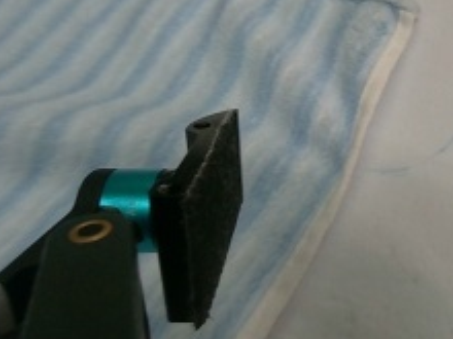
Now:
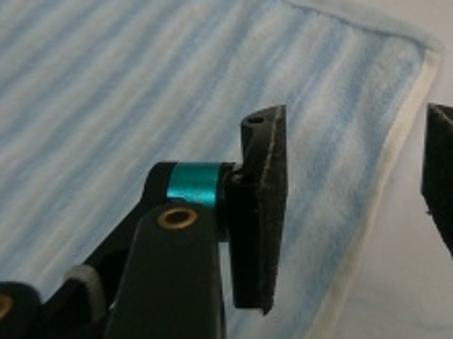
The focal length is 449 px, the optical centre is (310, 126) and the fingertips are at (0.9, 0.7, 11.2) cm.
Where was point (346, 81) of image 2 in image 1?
[323, 45]
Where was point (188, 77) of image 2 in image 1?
[174, 52]
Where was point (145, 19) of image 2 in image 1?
[131, 4]
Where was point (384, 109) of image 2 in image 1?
[358, 68]
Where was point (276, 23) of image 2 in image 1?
out of view
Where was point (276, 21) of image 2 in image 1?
out of view
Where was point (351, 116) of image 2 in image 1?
[328, 76]
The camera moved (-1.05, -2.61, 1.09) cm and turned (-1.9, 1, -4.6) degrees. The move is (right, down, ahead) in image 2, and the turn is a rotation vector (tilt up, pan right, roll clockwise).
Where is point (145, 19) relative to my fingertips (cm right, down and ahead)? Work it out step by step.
Same point in image 1: (131, 4)
Lens distortion: small
Corrected for the turn = (131, 4) rotated by (1.9, -1, 4.6) degrees = (131, -28)
Shift in y = -28 − 19 = -47 px
Pixels from centre = -28 − 126 = -154 px
Depth = (focal length × move down − pixels from centre × move ahead) / shift = (449 × (-2.61) − (-154) × 1.09) / (-47) = (-1171.89 − (-167.86)) / (-47) = -1004.03 / (-47) = 21.4 cm
Right of the camera = (x − centre x) × depth / focal length = (145 − 310) × 21.4 / 449 = -7.9 cm
Down from the camera = (y − centre y) × depth / focal length = (19 − 126) × 21.4 / 449 = -5.1 cm
From the fingertips = (right, down, depth) − fingertips = (-7.9, -5.1, 21.4) − (0.9, 0.7, 11.2) = (-8.8, -5.8, 10.2) cm
Between the fingers? no
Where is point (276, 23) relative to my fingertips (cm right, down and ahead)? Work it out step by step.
Same point in image 1: out of view, so can't triangulate
Depth by eye ≈ 20.3 cm
Right of the camera = (x − centre x) × depth / focal length = (276 − 310) × 20.3 / 449 = -1.5 cm
Down from the camera = (y − centre y) × depth / focal length = (23 − 126) × 20.3 / 449 = -4.7 cm
From the fingertips = (right, down, depth) − fingertips = (-1.5, -4.7, 20.3) − (0.9, 0.7, 11.2) = (-2.4, -5.4, 9.1) cm
Between the fingers? no
